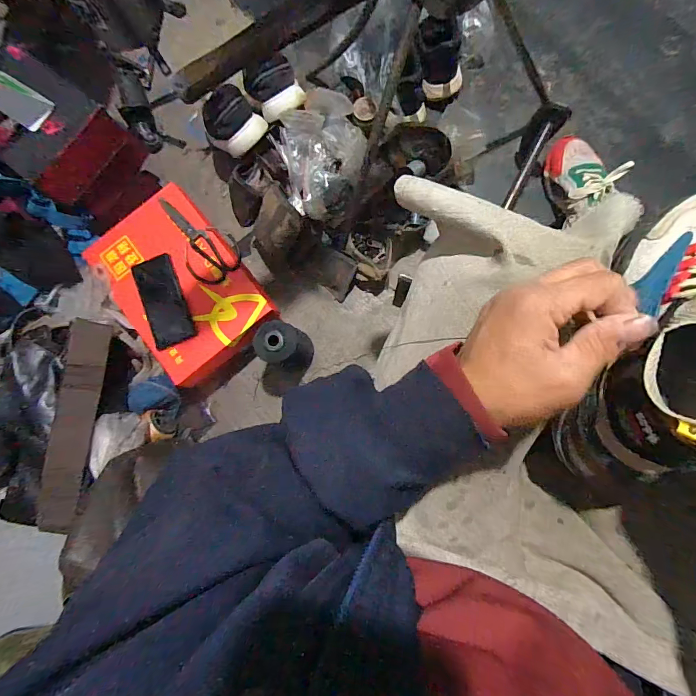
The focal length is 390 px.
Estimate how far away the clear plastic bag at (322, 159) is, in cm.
71.7
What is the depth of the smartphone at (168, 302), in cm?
70.2
